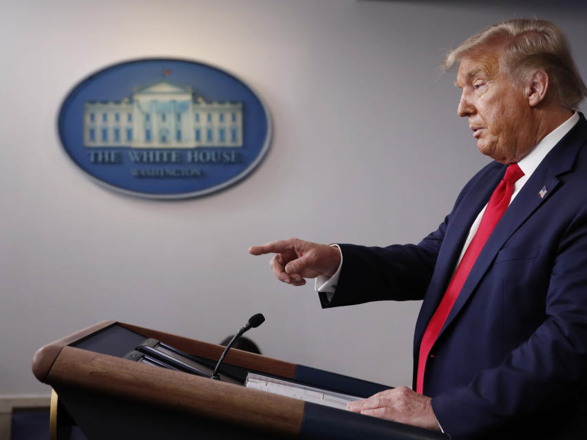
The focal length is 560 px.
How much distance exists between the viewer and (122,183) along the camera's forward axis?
285 cm

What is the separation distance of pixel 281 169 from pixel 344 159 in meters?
0.34

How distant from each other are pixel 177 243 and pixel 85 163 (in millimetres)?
605

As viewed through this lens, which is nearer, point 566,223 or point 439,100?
point 566,223

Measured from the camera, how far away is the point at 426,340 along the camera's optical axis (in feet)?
4.23

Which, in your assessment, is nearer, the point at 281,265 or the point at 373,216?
the point at 281,265

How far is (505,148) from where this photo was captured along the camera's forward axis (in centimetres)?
126

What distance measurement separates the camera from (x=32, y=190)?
282 centimetres

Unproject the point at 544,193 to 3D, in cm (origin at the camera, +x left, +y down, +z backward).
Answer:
(-51, -5, -112)

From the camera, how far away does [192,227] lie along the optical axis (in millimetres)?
2876

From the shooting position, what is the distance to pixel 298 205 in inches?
115

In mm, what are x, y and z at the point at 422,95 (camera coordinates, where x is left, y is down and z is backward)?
(-705, -684, -3027)

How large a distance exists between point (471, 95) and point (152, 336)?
93 centimetres

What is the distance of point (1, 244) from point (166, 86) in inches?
44.9

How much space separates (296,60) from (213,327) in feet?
4.82

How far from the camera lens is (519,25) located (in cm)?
126

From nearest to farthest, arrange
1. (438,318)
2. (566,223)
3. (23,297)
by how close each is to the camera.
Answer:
1. (566,223)
2. (438,318)
3. (23,297)

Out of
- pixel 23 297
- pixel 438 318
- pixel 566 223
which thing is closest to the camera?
pixel 566 223

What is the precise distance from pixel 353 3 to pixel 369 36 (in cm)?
20

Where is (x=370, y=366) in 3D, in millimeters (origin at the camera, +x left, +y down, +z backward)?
(-410, 778, -2949)

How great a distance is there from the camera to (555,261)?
1.03 meters

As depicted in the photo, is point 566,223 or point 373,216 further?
point 373,216

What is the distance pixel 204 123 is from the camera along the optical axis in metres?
2.91
